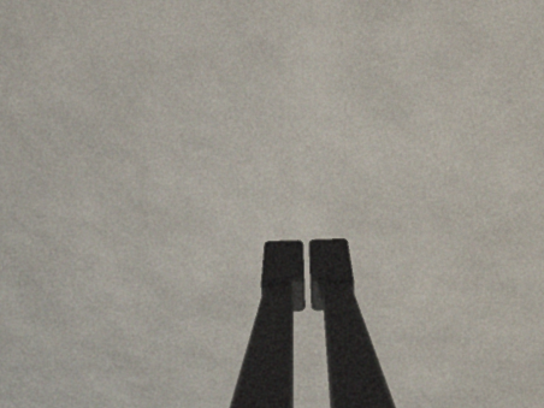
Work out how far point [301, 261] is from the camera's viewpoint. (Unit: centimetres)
11.3 centimetres

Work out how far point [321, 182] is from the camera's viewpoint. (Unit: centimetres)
42.7 centimetres

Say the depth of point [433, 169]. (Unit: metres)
0.389 metres

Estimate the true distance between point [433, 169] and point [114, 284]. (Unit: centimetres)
36.9 centimetres

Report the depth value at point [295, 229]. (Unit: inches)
18.5 inches

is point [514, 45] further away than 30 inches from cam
no

